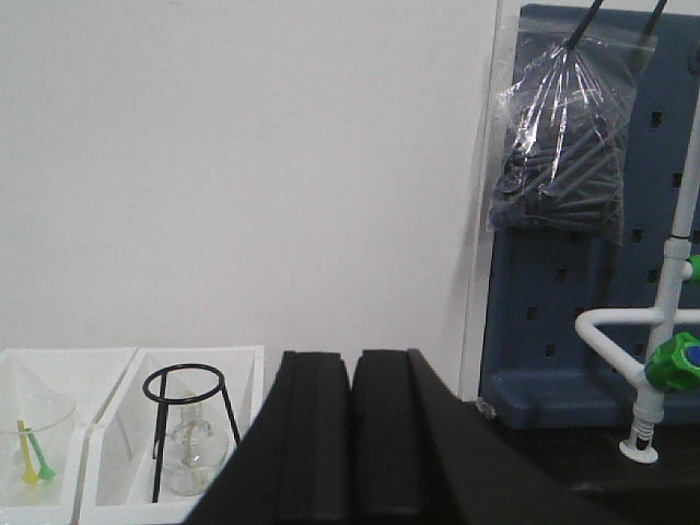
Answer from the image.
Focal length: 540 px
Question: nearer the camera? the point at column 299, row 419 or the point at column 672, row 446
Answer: The point at column 299, row 419, I think.

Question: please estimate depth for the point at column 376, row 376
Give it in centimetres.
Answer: Approximately 10.6 cm.

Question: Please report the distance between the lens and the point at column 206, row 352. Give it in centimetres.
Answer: 68.7 cm or so.

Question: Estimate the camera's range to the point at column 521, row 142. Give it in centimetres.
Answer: I'd estimate 66.9 cm.

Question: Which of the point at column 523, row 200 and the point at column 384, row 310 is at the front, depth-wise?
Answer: The point at column 523, row 200 is nearer.

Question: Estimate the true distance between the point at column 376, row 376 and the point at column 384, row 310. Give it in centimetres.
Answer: Somewhere around 67.8 cm.

